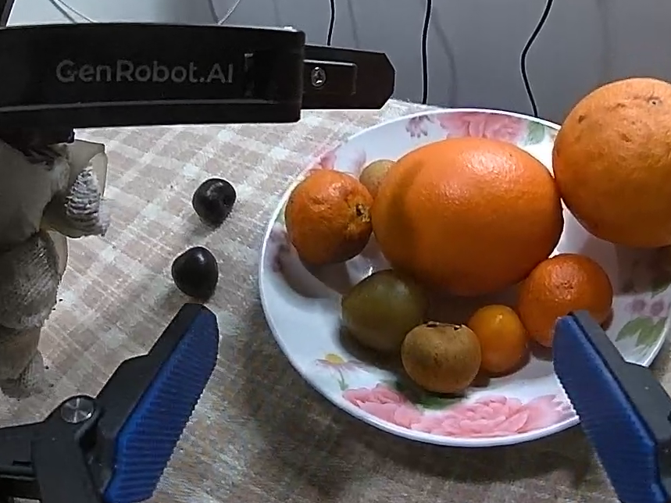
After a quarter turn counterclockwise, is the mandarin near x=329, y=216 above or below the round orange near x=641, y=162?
below

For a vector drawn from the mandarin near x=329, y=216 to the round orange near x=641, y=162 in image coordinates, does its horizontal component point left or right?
right

